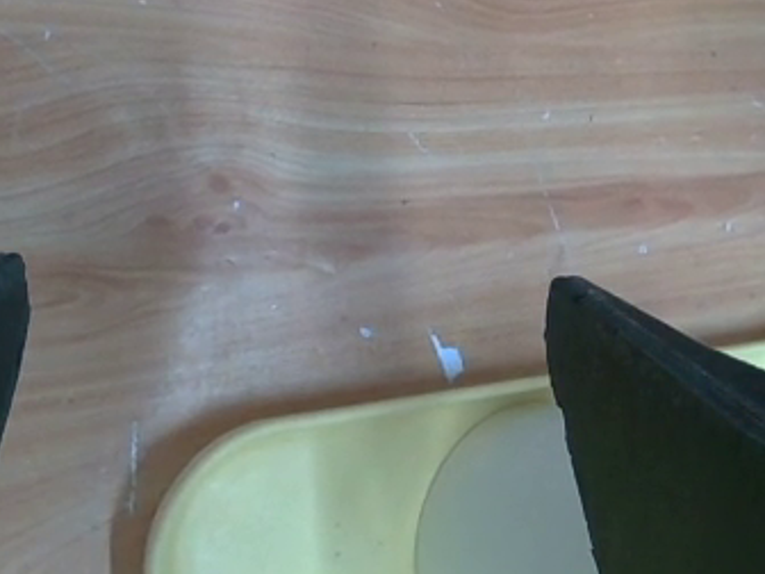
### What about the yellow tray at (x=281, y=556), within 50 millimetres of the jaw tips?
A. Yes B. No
B

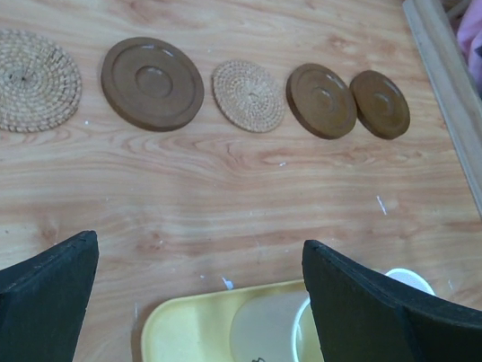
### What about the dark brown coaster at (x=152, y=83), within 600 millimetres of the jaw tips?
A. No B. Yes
B

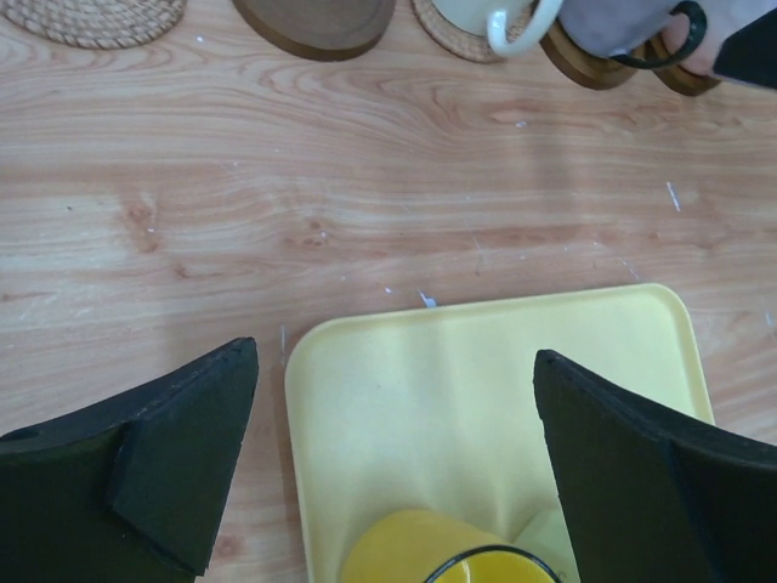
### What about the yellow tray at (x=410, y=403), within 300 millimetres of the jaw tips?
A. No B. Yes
B

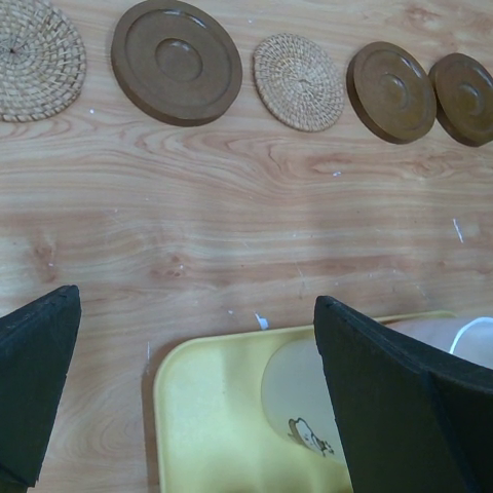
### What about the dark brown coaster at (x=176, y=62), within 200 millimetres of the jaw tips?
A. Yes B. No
B

